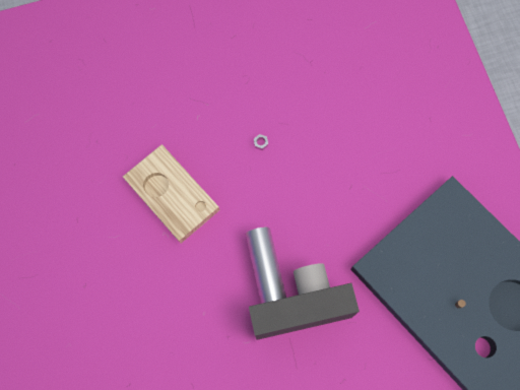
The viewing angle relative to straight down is 16 deg.
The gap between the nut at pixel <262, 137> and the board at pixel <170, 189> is 0.066 metres.
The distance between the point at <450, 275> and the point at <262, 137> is 0.215 metres.
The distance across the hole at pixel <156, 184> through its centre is 0.024 metres.
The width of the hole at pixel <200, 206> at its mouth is 0.010 metres.
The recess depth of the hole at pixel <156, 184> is 0.008 metres.
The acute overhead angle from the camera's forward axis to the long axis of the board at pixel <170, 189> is 38 deg.
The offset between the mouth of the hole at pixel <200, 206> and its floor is 0.004 metres.
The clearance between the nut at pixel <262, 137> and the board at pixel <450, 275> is 0.140 metres.
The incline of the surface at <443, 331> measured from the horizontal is 0 deg.
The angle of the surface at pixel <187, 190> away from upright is 90 deg.
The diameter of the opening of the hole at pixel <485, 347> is 0.018 metres.
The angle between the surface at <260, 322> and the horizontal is 0 deg.
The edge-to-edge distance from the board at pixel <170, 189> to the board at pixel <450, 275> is 0.133 metres.
